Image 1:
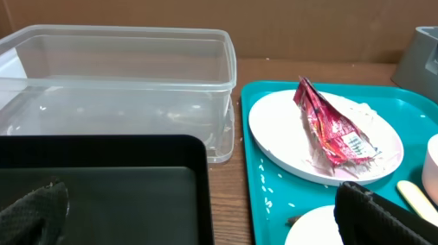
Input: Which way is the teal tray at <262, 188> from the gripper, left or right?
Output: Right.
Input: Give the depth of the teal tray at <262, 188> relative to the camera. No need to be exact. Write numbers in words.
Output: Three hundred millimetres.
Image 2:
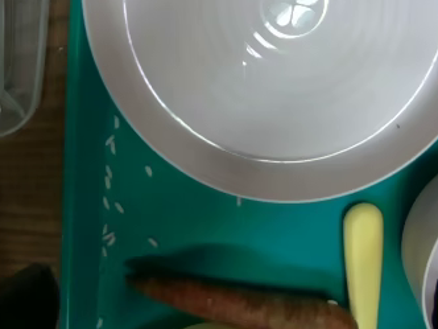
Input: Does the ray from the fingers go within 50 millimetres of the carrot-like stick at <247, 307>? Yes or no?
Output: No.
